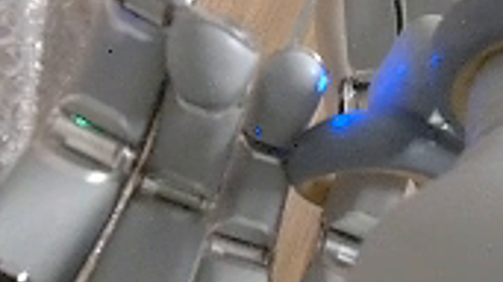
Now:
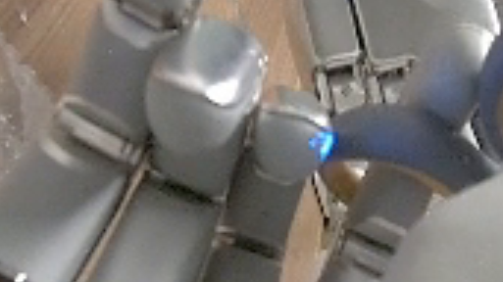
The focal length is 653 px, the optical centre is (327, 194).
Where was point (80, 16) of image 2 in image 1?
out of view
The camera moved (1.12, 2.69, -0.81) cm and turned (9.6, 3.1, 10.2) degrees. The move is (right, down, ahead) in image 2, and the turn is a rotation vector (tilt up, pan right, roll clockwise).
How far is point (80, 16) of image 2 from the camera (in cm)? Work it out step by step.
Same point in image 1: out of view, so can't triangulate
Depth ≈ 42.1 cm
